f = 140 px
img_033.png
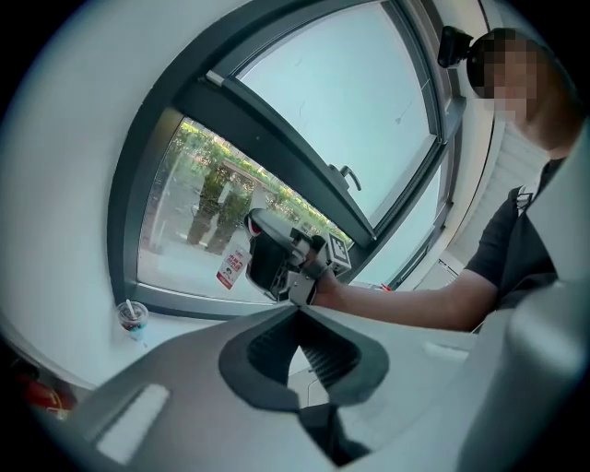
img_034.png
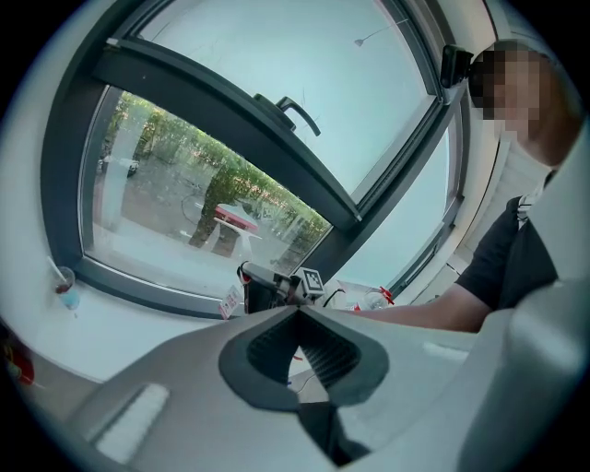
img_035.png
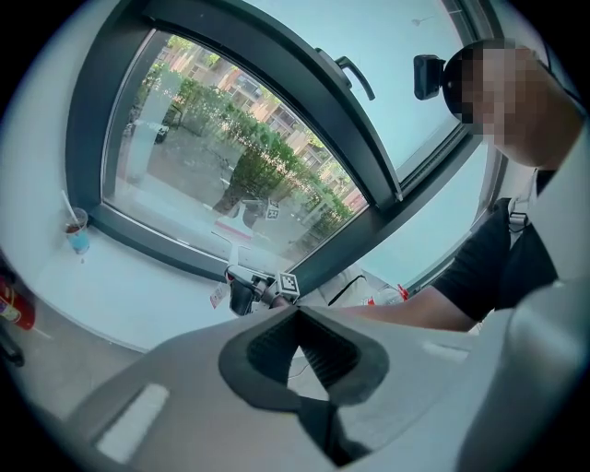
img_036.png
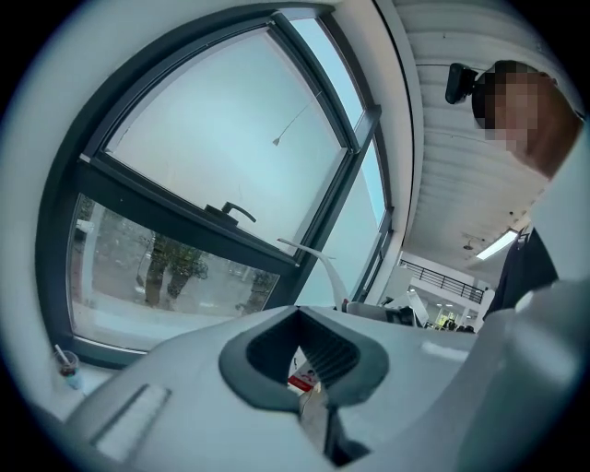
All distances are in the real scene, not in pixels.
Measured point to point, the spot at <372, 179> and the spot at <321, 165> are 0.992 m apart.
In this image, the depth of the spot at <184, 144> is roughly 0.304 m.
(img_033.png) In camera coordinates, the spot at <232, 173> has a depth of 0.358 m.
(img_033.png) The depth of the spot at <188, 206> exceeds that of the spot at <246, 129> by 0.113 m.
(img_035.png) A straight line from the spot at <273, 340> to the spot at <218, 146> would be 0.445 m long.
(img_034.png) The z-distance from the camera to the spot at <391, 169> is 0.438 m.
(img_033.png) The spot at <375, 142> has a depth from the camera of 0.445 m.
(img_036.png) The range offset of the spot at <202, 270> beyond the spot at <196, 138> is 0.164 m.
